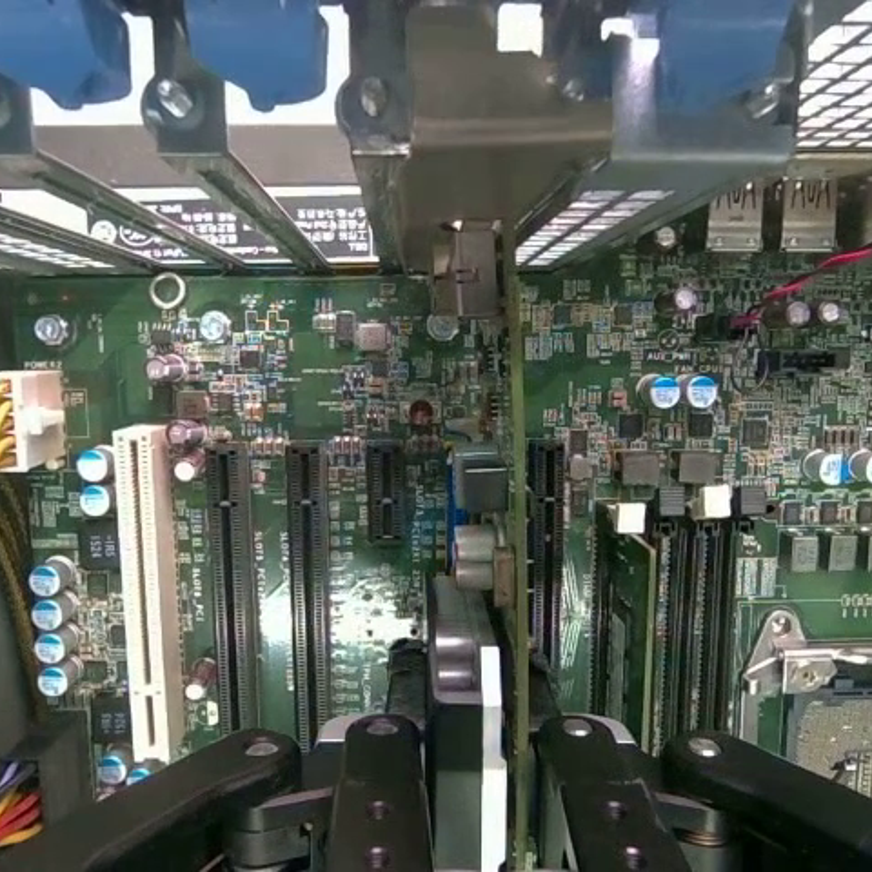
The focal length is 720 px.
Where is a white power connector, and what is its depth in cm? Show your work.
Pixel: (37, 389)
Opposite edges: (14, 370), (20, 470)
Size in pixels = sqrt((20 - 14)**2 + (470 - 370)**2) = 100 px
Real size ~ 2.3 cm
Distance = focal length * real size / size in pixels = 720 * 2.3 / 100 = 16.6 cm
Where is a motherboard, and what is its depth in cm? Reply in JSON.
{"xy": [763, 549], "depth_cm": 19.4}
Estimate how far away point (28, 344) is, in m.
0.182
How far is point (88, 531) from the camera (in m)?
0.184
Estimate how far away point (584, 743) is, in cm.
9.9
